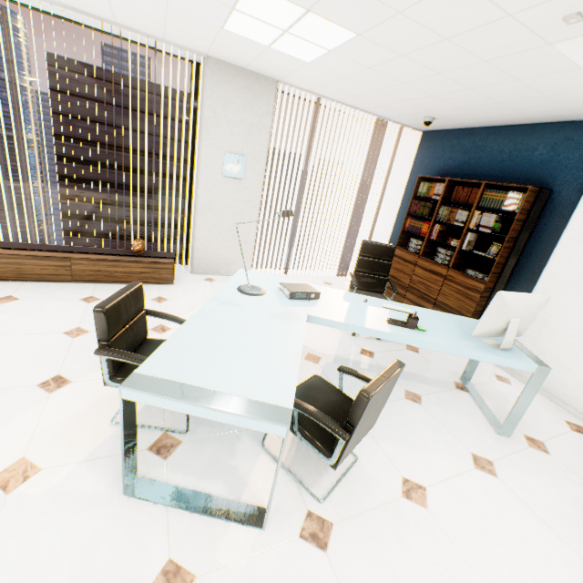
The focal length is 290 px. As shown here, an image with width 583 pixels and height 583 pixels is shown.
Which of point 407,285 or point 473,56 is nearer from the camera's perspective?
point 473,56

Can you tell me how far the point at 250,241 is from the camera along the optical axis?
4.99 meters

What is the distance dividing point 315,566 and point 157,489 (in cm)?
94

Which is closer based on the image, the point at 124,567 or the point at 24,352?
the point at 124,567

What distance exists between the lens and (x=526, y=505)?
2.01 metres

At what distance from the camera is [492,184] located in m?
3.98

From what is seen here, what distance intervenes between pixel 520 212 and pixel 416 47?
92.6 inches

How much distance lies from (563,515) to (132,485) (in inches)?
111

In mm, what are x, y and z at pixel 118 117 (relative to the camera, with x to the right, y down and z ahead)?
(-28092, -28240, 47438)

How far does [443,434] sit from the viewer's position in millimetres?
2490

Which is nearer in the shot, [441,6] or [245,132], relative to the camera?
[441,6]

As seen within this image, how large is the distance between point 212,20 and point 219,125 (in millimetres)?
1375

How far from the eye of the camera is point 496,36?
216cm

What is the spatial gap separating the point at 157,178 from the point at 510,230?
59.6 m

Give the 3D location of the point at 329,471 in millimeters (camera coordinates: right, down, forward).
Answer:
(255, 1214, 1967)

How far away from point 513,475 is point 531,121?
418 cm

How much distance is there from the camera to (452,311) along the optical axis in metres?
4.36

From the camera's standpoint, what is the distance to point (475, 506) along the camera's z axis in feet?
6.34

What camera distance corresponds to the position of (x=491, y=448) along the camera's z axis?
8.00ft

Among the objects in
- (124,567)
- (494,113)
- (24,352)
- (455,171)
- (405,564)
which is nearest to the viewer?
(124,567)

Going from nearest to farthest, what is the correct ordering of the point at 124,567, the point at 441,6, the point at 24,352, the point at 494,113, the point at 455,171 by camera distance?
the point at 124,567 → the point at 441,6 → the point at 24,352 → the point at 494,113 → the point at 455,171

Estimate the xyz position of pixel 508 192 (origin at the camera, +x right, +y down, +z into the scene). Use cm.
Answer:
(280, -127, 375)

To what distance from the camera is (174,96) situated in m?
49.1
